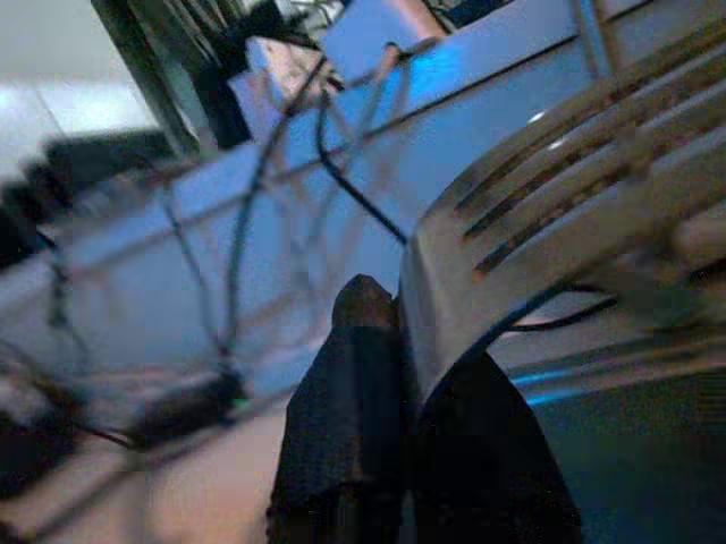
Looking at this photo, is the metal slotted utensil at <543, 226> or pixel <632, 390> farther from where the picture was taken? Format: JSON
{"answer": "pixel <632, 390>"}
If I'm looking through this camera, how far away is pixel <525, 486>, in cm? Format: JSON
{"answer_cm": 5.9}
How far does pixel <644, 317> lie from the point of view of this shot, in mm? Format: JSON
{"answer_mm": 316}
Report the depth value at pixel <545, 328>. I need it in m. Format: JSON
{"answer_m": 0.355}
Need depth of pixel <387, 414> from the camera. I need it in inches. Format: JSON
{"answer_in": 2.5}
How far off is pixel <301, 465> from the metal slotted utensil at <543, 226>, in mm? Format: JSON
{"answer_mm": 48}
